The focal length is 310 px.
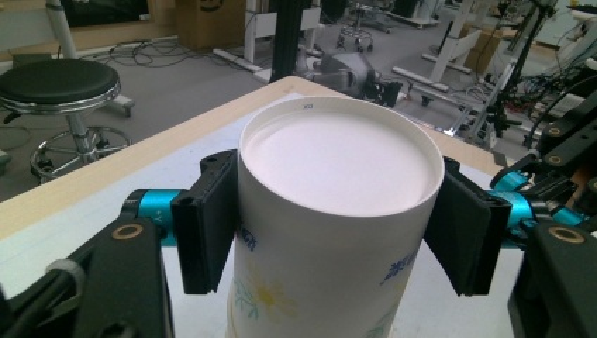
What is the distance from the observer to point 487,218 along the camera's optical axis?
74mm

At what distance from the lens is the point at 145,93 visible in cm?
178.6

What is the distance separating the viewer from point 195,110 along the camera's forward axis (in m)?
1.724

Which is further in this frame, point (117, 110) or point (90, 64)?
point (117, 110)

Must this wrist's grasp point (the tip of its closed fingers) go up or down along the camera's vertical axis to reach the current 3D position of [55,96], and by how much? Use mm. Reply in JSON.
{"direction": "up", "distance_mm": 211}

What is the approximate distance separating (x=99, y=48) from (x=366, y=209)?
2718 mm

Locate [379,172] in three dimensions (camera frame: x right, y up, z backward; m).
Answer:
(0.024, -0.001, -0.090)

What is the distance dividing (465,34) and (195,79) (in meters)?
2.251

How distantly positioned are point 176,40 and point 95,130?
5.306 feet

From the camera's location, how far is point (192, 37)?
2.326 metres

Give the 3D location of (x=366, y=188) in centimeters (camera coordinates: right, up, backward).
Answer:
(1.9, -0.5, -8.5)

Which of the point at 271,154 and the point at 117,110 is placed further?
the point at 117,110

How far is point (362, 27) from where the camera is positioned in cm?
379.1

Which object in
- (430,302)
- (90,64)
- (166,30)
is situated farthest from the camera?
(166,30)

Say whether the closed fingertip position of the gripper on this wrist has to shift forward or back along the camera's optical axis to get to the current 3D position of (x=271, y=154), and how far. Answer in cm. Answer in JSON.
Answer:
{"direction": "back", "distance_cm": 2.1}

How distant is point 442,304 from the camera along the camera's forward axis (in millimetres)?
282

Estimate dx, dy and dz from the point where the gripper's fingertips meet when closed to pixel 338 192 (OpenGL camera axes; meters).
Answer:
(0.001, 0.001, 0.031)

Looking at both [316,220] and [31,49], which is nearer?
[316,220]

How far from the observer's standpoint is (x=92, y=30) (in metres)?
2.109

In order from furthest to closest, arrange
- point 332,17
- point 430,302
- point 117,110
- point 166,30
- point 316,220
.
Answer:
point 332,17
point 166,30
point 117,110
point 430,302
point 316,220

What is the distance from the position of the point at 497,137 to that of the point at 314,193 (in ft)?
6.022

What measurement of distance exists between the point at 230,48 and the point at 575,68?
2.655 m

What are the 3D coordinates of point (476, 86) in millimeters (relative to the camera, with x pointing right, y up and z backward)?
(1552, 715, -2648)

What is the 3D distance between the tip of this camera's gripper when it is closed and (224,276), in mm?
200

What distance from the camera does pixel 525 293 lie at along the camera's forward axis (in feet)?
0.225

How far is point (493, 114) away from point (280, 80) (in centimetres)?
139.0

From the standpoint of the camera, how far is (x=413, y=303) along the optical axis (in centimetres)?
28.0
